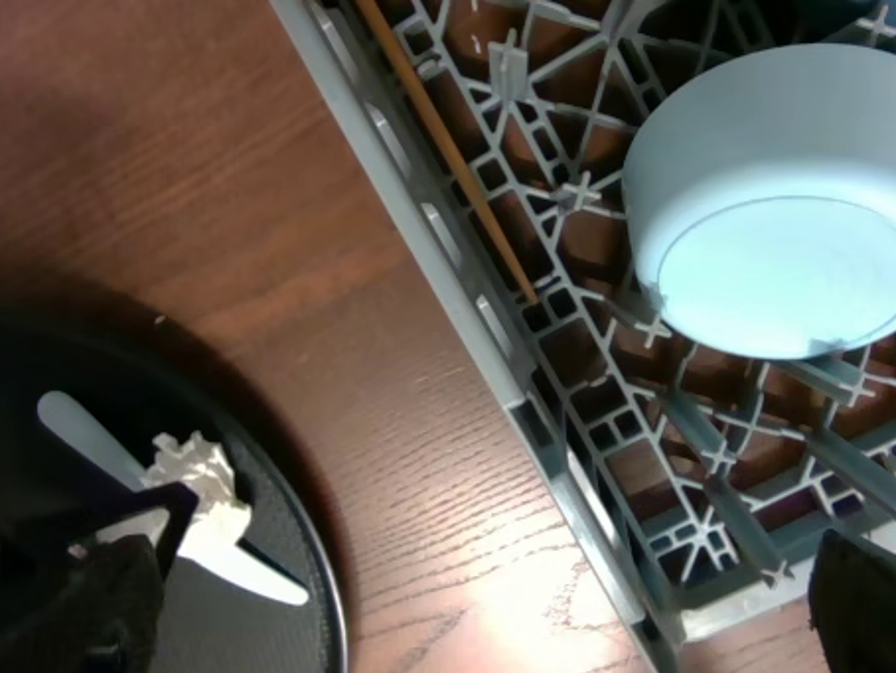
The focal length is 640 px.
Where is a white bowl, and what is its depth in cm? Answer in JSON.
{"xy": [800, 160], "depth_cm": 18.3}
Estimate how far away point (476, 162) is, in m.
0.29
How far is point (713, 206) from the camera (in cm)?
19.8
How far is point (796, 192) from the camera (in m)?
0.19
